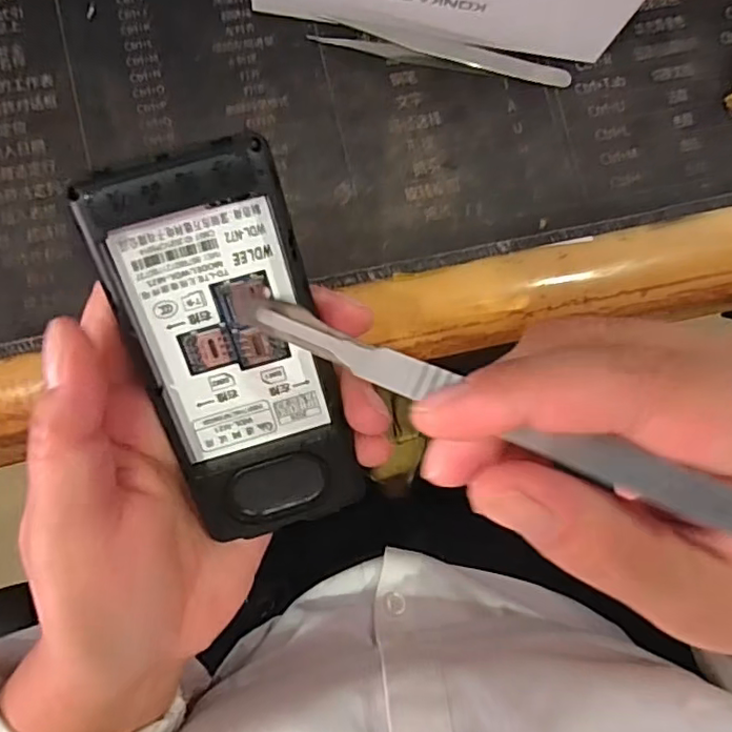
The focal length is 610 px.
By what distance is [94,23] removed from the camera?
11.13 inches

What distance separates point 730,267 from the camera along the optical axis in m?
0.314

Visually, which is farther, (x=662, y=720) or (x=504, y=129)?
(x=504, y=129)

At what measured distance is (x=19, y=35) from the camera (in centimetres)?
28.1

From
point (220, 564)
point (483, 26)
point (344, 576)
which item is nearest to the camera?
point (220, 564)

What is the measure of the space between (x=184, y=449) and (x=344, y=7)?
0.213 m

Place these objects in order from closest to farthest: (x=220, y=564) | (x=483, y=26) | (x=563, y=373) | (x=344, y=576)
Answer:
(x=563, y=373), (x=220, y=564), (x=483, y=26), (x=344, y=576)

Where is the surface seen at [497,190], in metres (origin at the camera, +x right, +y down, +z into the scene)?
(0.064, -0.086, 0.297)

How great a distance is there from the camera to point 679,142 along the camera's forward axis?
31.2cm

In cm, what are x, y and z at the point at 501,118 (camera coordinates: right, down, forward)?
(6.7, -12.3, 30.1)

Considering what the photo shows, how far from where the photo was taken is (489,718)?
0.205m

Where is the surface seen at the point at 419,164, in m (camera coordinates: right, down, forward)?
(0.026, -0.098, 0.294)

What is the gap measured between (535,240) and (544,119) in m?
0.062

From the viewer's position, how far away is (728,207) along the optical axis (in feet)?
1.019

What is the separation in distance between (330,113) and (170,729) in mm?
276

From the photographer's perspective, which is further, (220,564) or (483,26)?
(483,26)

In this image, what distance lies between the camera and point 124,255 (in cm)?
17.0

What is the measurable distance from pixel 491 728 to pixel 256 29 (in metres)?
0.309

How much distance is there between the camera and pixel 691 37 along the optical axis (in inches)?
12.31

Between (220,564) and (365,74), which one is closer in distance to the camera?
(220,564)

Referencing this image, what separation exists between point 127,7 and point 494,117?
0.183 metres

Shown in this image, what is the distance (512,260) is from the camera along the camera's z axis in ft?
0.969

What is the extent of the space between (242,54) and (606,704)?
30.8 centimetres
